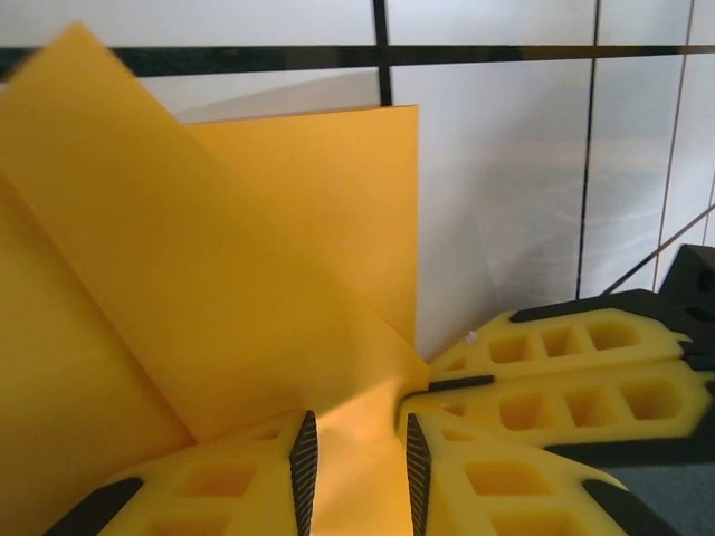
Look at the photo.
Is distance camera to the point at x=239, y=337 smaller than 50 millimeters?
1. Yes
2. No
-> 2
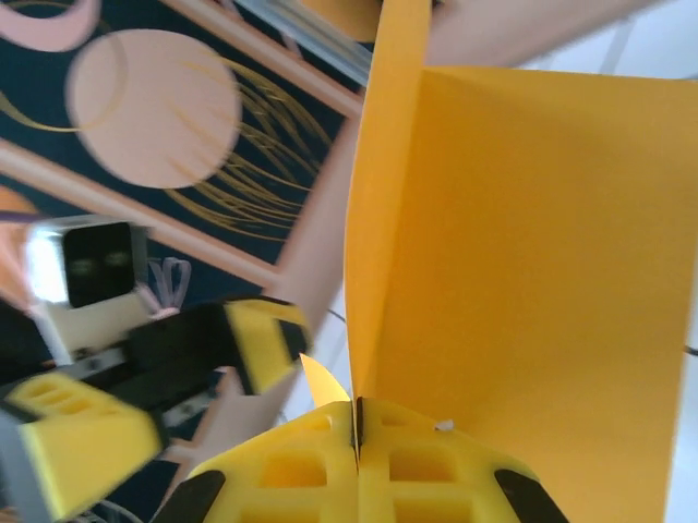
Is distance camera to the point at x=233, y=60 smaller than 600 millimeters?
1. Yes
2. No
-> 2
